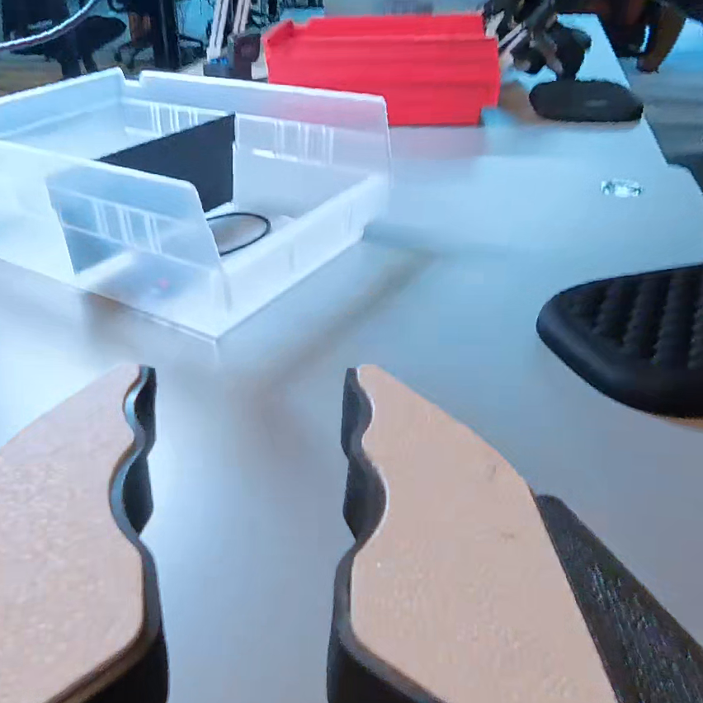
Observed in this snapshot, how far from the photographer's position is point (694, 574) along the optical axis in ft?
0.922

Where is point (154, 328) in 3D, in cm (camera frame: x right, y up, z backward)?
(-13.3, 1.4, -42.8)

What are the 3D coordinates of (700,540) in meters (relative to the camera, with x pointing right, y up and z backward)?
(0.142, -0.081, -0.297)

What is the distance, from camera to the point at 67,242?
1.467 feet

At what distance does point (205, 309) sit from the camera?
0.408m

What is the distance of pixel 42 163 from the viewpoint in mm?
410

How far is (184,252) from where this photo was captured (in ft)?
1.272

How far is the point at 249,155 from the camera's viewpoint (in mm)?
583

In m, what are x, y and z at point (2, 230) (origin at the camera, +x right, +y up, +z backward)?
(-0.270, 0.092, -0.484)

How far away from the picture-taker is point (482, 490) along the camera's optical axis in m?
0.097

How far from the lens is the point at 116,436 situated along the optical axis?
0.322ft

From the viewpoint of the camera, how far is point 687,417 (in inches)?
14.56
